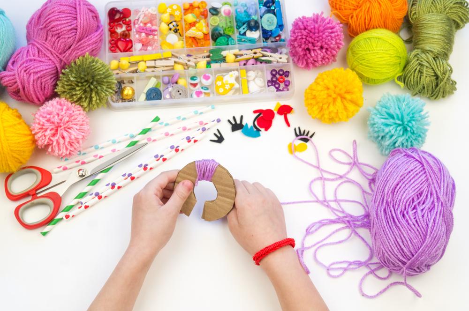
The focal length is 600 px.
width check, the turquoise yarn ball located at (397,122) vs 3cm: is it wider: Yep
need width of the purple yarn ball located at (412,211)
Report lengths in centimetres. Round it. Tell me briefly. Approximately 8cm.
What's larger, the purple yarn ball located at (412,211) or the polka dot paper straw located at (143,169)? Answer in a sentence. The polka dot paper straw comes out bigger.
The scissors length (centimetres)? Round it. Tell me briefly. around 16cm
